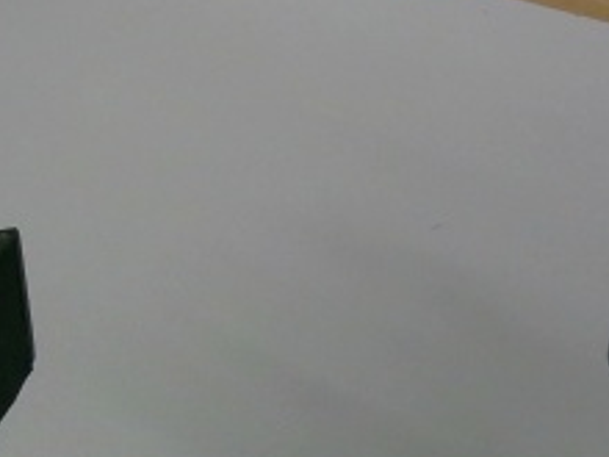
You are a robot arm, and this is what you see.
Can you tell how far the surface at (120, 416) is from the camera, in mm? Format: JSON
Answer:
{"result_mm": 199}
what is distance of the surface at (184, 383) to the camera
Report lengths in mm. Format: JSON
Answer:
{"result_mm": 208}
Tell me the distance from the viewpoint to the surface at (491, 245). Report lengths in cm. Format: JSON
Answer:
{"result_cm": 25.8}
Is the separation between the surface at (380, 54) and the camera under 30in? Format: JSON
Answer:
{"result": true}
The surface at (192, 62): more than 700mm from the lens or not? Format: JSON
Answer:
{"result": false}
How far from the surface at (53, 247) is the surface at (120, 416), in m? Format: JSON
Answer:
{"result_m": 0.083}
